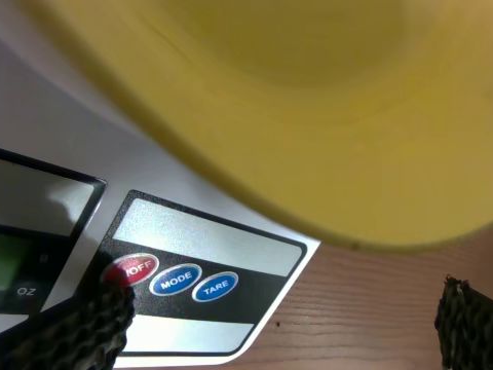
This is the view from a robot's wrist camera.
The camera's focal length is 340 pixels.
To move the red round button at pixel (x=131, y=269) toward the middle of the image, do I slide it left or right?
1) right
2) left
1
If a scanner moves across this frame left to right, which of the grey display at pixel (x=6, y=247) or the red round button at pixel (x=131, y=269) gets scanned earlier?
1) the grey display
2) the red round button
1
